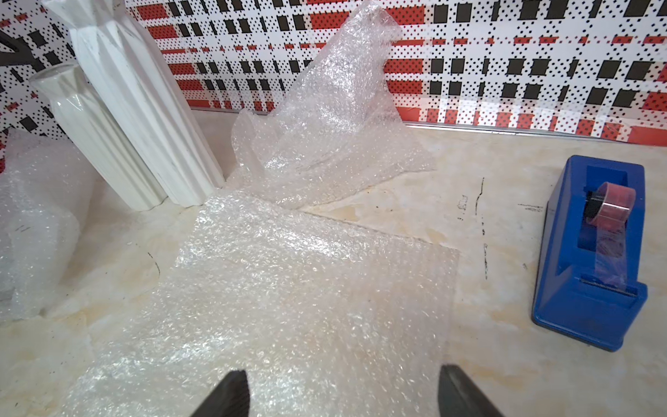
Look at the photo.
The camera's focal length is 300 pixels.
distant one of the spot at (483, 356), the spot at (535, 263)	the spot at (535, 263)
farther from camera (the spot at (153, 215) vs the spot at (261, 285))	the spot at (153, 215)
the spot at (51, 266) z distance from camera	355 mm
the spot at (263, 285) depth from viewpoint	334 mm
